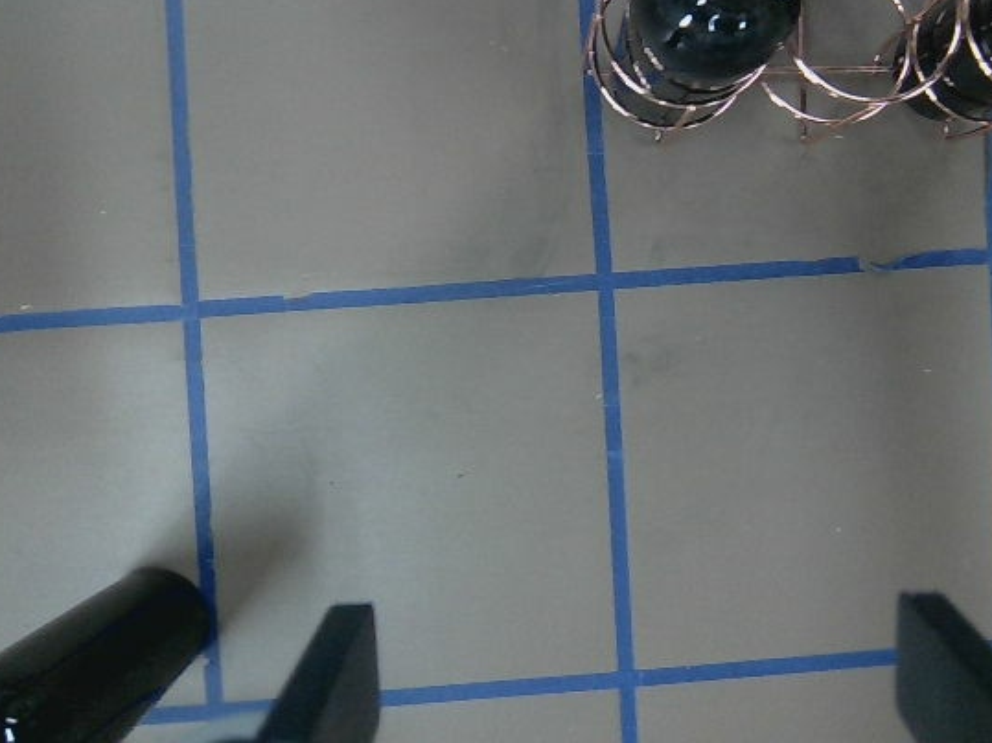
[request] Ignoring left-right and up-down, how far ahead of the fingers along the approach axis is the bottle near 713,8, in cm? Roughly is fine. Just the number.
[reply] 18
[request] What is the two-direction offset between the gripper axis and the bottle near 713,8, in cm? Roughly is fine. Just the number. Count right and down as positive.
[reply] (4, -16)
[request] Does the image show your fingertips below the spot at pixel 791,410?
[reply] yes
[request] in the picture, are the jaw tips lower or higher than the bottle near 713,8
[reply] lower
